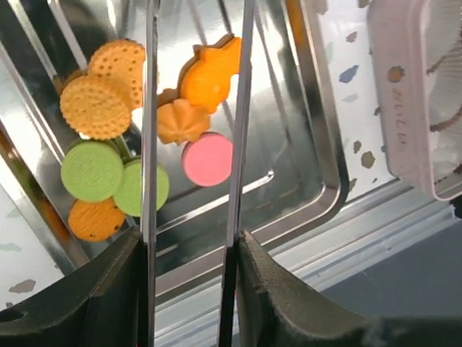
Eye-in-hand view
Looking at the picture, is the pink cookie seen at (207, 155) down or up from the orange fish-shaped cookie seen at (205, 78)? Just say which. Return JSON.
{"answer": "down"}
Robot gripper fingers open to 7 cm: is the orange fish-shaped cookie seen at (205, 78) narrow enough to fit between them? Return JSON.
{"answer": true}
